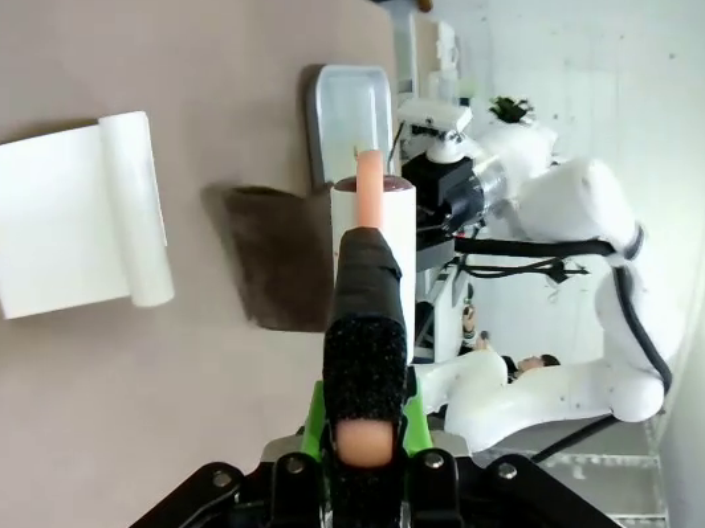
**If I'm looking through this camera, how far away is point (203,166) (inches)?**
About 16.3 in

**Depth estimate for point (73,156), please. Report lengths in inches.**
About 9.0 in

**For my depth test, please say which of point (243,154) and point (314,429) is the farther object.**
Point (243,154)

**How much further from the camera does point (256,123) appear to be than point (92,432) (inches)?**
About 7.2 in

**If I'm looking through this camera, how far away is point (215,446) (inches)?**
About 18.0 in

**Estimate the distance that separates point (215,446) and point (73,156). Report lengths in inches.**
About 13.3 in

